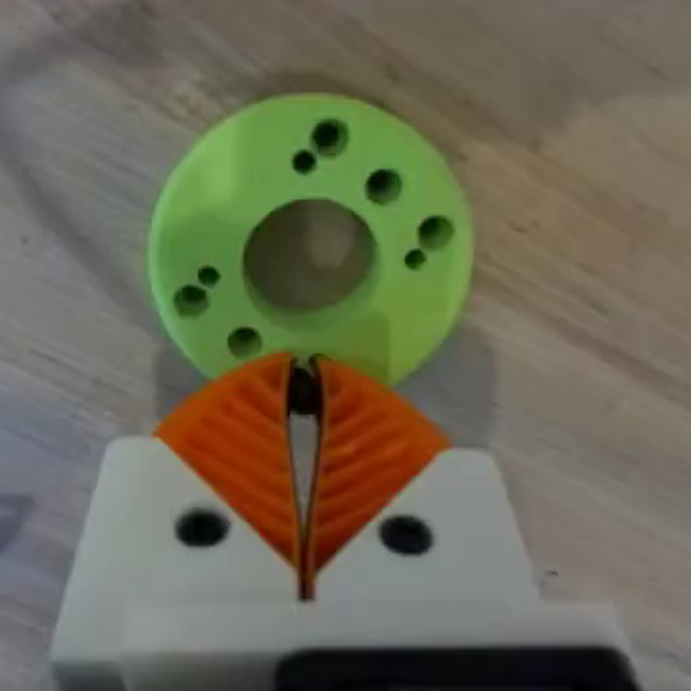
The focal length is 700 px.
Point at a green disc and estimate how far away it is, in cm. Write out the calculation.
Position in the image: (309, 144)
Edge pixels: (153, 230), (471, 243)
Span in the image = √((471 - 153)² + (243 - 230)²) = 318 px
Real span ≈ 8.5 cm
Depth = focal length × real span / span in the image = 700 × 8.5 / 318 = 18.7 cm
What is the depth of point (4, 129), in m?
0.19
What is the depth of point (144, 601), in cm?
11.9
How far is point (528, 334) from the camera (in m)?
0.22
